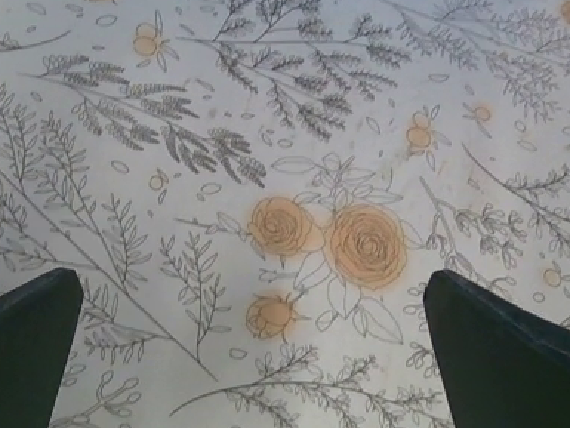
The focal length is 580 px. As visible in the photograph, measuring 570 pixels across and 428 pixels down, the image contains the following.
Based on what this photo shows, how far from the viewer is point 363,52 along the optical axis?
29.5 cm

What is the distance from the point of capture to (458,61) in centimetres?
31.0

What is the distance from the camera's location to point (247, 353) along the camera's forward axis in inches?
9.15

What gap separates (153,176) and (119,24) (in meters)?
0.077

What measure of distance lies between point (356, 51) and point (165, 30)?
0.096 m

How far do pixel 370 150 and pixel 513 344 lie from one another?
18.2 centimetres

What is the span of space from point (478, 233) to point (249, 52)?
0.141 meters

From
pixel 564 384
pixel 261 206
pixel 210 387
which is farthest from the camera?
pixel 261 206

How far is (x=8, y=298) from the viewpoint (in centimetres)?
11.9

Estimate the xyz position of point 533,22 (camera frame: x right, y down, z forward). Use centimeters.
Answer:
(14.4, -11.1, 33.5)

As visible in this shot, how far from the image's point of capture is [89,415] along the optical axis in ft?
0.689

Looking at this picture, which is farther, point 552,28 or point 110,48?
point 552,28

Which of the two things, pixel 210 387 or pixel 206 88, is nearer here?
pixel 210 387

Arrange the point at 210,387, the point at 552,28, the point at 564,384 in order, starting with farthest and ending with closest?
the point at 552,28, the point at 210,387, the point at 564,384

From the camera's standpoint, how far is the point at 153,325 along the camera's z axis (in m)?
0.226

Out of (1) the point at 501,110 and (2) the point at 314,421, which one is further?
(1) the point at 501,110

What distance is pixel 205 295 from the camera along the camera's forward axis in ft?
0.770

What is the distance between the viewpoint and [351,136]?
0.909ft

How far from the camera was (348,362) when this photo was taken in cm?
24.2

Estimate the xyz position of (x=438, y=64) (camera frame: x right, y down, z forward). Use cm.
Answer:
(8.1, -7.9, 30.6)

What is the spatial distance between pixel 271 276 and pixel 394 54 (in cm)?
13.8

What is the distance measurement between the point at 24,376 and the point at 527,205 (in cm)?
25.2

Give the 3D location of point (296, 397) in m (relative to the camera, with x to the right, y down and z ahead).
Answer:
(0.005, 0.074, 0.232)
